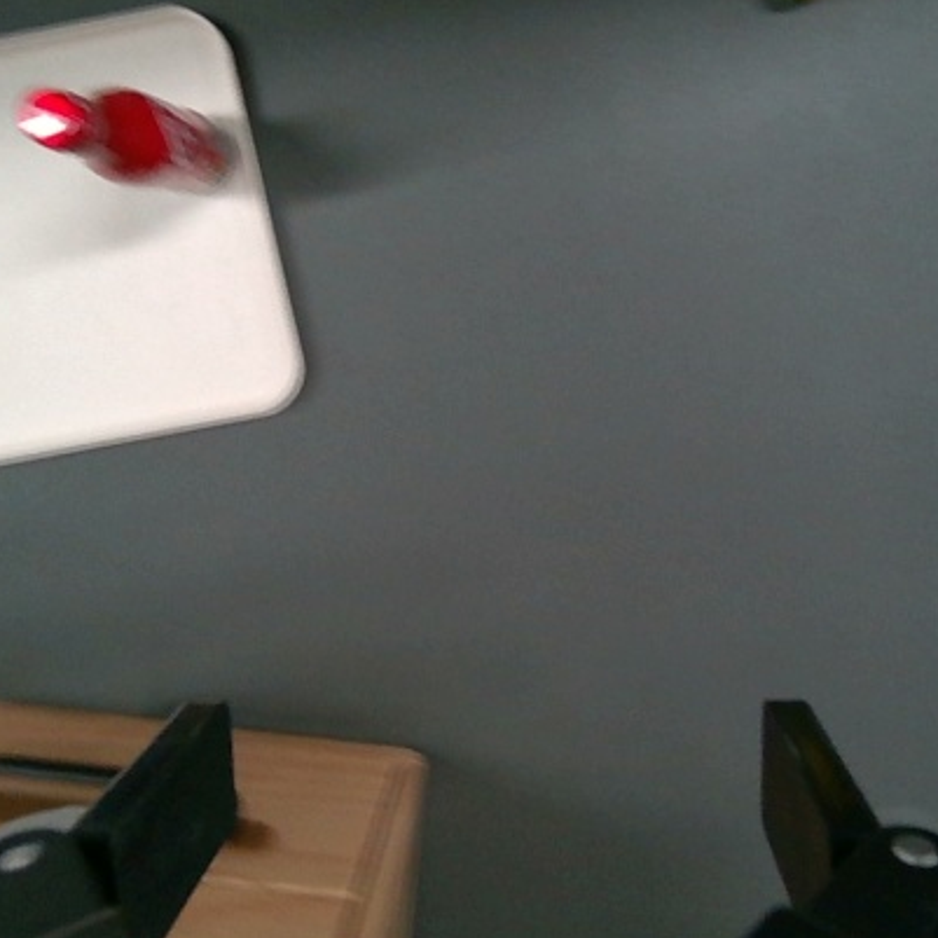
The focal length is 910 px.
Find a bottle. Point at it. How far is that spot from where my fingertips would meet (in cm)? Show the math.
Where the fingertips would meet: at (487, 718), depth ≈ 15.5 cm
Bottle: at (129, 136), depth ≈ 44.9 cm
Ahead = object depth − fingertip depth = 44.9 − 15.5 = 29.4 cm
Right of the fingertips ≈ -19.8 cm
Down from the fingertips ≈ -19.0 cm
Total distance = √(ahead² + right² + down²) = √(29.4² + (-19.8)² + (-19.0)²) = 40.2 cm
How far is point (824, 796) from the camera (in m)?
0.106
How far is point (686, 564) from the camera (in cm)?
64.0
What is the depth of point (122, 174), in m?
0.464
